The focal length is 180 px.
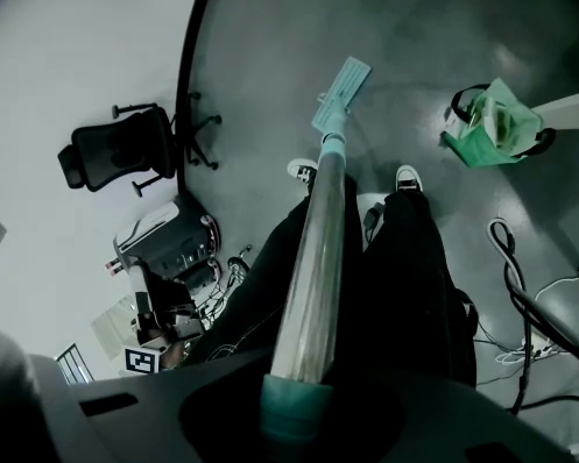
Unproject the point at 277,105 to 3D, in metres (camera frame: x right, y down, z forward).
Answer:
(-0.067, -0.686, 0.870)

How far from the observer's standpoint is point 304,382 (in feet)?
0.209

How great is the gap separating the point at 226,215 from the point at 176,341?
1.566 m

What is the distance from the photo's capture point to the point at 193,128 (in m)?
1.253

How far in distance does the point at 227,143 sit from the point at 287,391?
4.838 feet

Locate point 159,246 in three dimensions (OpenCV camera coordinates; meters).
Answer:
(-1.331, 0.112, 1.575)

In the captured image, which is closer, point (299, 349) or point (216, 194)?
point (299, 349)

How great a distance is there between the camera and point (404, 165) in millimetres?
606

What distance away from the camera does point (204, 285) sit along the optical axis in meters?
2.548

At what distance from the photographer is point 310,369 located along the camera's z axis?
67mm

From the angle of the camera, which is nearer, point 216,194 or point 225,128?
point 225,128

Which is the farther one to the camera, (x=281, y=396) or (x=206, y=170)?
(x=206, y=170)

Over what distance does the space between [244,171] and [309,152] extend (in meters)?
0.579

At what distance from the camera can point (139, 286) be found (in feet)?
0.731

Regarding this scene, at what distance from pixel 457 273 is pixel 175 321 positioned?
1.039 m

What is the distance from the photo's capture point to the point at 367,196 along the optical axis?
0.780m

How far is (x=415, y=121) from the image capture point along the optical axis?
529mm

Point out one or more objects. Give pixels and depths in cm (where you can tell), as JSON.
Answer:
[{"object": "handle", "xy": [316, 273]}, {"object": "teal grip", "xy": [296, 411], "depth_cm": 5.4}]
